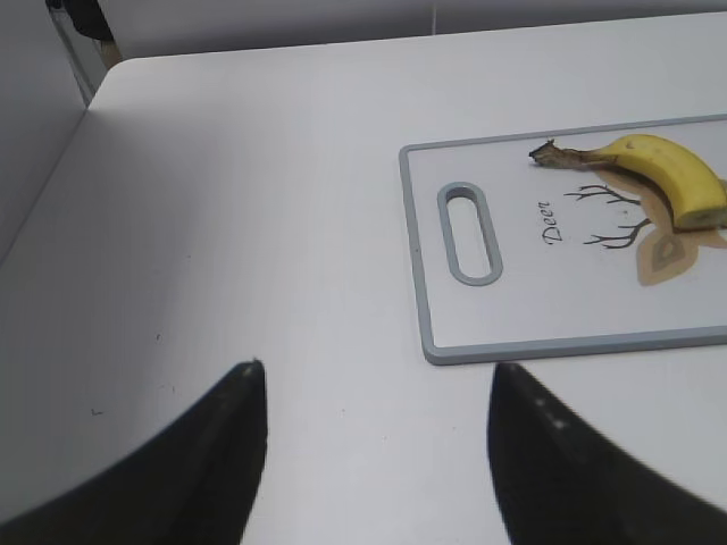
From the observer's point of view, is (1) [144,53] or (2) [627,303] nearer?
(2) [627,303]

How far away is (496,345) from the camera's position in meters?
0.377

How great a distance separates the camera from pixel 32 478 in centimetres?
35.1

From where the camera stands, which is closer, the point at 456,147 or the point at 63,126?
the point at 456,147

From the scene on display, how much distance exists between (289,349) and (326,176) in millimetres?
181

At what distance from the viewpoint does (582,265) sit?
1.364 feet

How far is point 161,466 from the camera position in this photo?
3.08 inches

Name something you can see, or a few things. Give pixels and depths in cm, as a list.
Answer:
- board (512, 330): 38.5 cm

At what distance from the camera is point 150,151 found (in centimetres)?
55.7

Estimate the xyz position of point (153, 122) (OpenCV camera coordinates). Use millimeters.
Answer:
(-223, -139, 588)

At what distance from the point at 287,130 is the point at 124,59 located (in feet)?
0.995

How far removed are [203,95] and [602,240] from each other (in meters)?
0.433

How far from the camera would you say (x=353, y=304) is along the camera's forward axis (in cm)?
41.6

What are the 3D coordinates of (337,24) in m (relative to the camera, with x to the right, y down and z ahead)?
(-0.036, -0.283, 0.689)

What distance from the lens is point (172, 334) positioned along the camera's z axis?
0.412 m

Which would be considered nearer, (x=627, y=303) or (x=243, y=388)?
(x=243, y=388)

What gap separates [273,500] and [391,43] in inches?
20.12

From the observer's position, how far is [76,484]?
347mm
